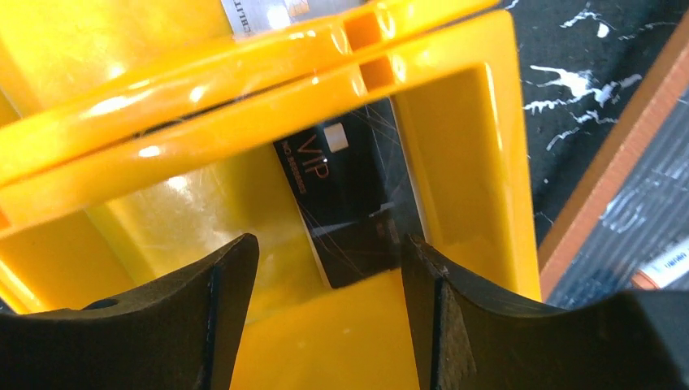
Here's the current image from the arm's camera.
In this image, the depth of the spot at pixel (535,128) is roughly 179 millimetres.
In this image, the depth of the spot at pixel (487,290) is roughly 83 millimetres.
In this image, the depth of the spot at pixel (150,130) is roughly 75 millimetres.
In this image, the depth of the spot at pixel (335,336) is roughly 159 millimetres.
